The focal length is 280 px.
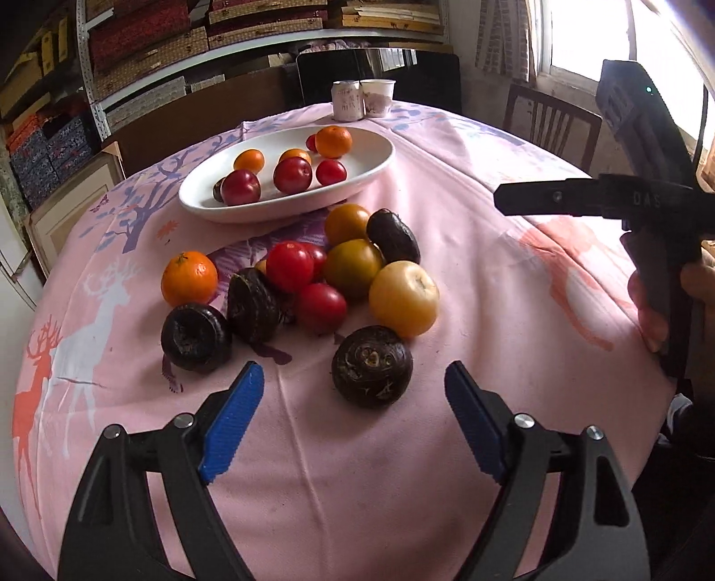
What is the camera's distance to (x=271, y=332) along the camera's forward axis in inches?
5.96

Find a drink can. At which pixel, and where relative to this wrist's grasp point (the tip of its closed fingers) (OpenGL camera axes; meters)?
(347, 101), offset (-0.012, 0.423, -0.324)

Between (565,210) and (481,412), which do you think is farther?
(565,210)

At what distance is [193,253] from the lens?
17.6 centimetres

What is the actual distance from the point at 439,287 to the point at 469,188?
0.511ft

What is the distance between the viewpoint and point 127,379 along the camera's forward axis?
14.3 cm

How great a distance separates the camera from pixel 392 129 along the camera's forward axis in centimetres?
42.4

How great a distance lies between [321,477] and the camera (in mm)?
108

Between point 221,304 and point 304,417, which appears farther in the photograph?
point 221,304

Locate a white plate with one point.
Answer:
[371, 168]

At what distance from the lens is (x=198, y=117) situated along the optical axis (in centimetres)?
86.3

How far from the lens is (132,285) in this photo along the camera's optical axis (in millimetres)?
208

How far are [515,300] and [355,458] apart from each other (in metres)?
0.140

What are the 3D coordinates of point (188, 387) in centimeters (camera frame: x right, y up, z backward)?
(-10.3, -5.8, -14.2)

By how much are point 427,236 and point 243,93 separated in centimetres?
119.8

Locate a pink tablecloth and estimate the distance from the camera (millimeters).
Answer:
(469, 188), 268 millimeters

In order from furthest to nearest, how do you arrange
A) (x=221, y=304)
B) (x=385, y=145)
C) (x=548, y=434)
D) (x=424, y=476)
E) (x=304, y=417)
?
(x=385, y=145)
(x=221, y=304)
(x=304, y=417)
(x=424, y=476)
(x=548, y=434)

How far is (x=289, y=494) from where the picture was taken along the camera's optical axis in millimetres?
102

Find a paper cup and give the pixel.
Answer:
(378, 97)

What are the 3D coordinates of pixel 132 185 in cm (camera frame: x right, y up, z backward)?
(-47.8, 23.5, -41.4)

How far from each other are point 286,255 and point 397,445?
11.5cm

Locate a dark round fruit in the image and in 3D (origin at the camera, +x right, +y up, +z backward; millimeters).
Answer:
(372,365), at (9, -33, -126)

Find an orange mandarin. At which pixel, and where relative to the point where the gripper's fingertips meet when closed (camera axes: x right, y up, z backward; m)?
[189,278], offset (-0.112, 0.046, -0.034)
